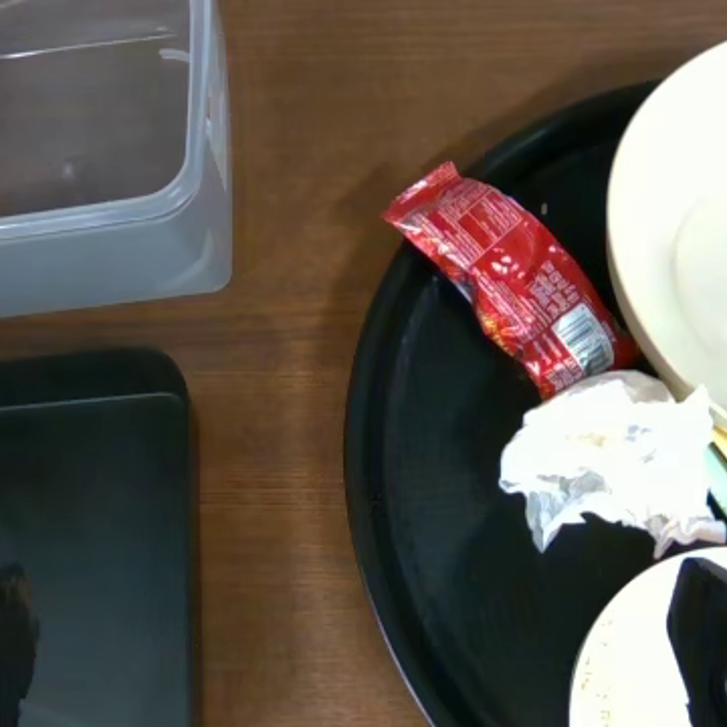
[request] If you walked around to the far side and faced the camera, would the red sachet wrapper located at [483, 239] be on your right or left relative to the white tissue located at [604, 453]?
[reply] right
[request] A mislabeled point sits on the white tissue located at [604, 453] although it was supposed to mark the red sachet wrapper located at [483, 239]. Is the mistake an offset to the right or left?
[reply] right
